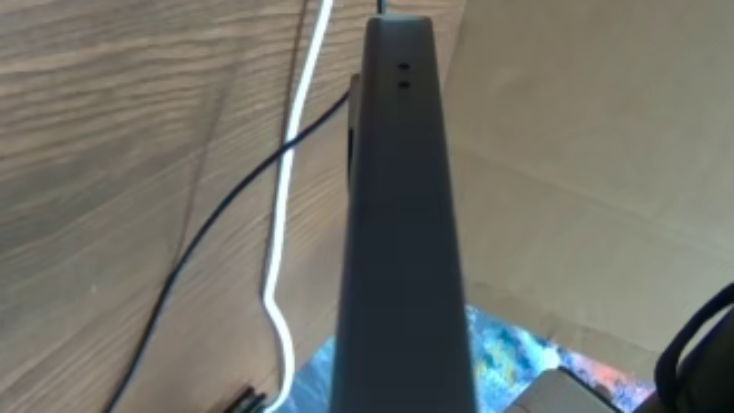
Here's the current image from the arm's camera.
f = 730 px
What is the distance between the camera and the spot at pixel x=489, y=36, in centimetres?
88.4

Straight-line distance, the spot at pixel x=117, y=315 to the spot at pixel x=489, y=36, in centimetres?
60.2

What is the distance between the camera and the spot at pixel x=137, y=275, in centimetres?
44.1

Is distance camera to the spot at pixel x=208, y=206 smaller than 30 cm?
nope

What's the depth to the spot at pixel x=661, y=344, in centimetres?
93.1

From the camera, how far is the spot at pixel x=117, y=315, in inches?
17.2

